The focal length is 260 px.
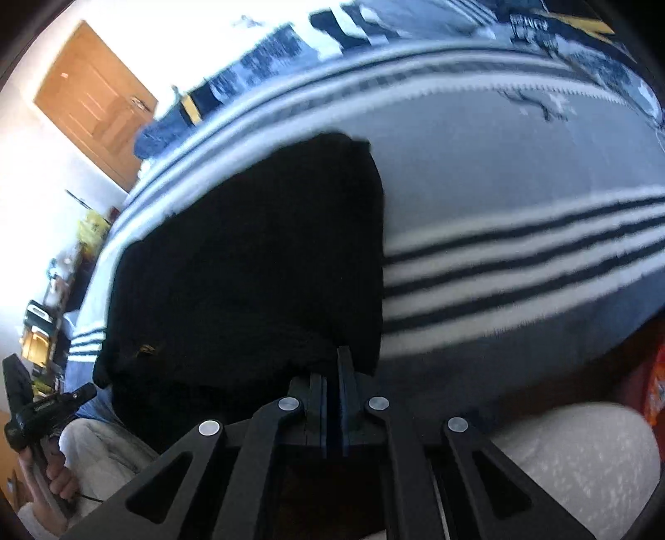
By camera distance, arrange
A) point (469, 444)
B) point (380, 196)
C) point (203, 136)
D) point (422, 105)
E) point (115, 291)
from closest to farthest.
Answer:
point (469, 444) → point (380, 196) → point (422, 105) → point (115, 291) → point (203, 136)

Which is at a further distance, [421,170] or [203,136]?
[203,136]

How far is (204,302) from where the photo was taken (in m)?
0.199

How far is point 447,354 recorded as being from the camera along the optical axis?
134 mm

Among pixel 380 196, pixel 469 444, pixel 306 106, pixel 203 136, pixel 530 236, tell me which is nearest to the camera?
pixel 469 444

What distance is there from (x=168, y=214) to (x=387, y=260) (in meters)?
0.408

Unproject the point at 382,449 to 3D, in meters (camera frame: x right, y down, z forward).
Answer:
(0.016, 0.048, 0.062)

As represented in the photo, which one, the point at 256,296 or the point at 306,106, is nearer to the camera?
the point at 256,296

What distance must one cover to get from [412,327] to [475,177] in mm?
139

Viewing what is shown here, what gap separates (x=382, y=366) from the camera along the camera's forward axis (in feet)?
0.477

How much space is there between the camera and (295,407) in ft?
0.247

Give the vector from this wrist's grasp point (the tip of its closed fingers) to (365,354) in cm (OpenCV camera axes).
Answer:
(2.2, 0.5, 1.7)

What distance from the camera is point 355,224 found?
0.180 metres

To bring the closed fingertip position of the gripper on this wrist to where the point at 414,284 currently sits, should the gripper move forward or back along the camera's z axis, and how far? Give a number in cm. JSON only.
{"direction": "forward", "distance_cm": 3.0}

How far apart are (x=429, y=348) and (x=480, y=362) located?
0.033 meters

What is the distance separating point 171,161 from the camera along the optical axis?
2.035 feet

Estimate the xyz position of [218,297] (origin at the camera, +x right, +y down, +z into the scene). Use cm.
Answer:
(-8.8, 1.0, 19.5)

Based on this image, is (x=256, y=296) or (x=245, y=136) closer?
(x=256, y=296)

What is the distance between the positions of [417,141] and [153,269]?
32.6 cm

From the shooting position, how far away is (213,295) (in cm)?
19.8

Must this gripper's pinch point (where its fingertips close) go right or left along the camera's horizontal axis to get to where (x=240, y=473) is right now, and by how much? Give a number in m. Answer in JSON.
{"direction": "left", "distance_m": 0.022}

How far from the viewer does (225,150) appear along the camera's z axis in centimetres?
41.1

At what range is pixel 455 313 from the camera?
0.141 metres

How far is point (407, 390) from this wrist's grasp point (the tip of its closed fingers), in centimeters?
5.3

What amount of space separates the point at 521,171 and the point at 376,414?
0.226 meters

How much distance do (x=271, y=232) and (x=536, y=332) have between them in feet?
0.676

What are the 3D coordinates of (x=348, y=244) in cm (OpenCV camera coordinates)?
(1.5, -2.9, 17.4)
